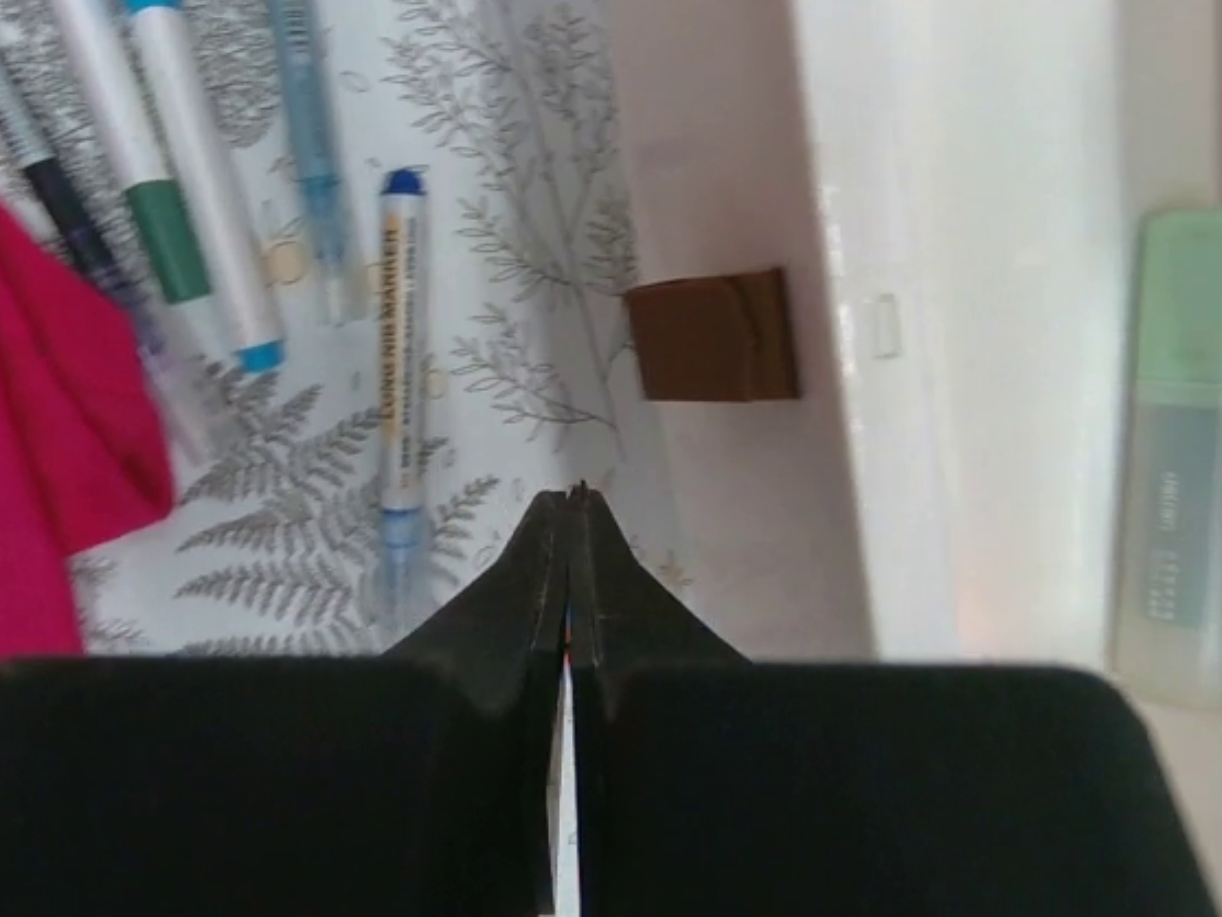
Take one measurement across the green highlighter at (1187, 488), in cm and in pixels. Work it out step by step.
True span ≈ 12.2 cm
Edge pixels: (1173, 702), (1207, 211)
Span in the image = √((1207 − 1173)² + (702 − 211)²) = 492 px
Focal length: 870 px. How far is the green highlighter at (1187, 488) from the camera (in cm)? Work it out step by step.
Distance from the camera = focal length × true span ÷ span in the image = 870 × 12.2 ÷ 492 = 21.6 cm
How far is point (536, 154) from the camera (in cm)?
25.1
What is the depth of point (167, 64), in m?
0.214
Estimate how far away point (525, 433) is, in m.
0.259
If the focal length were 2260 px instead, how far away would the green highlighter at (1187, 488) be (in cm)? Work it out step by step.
Distance from the camera = focal length × true span ÷ span in the image = 2260 × 12.2 ÷ 492 = 56.0 cm
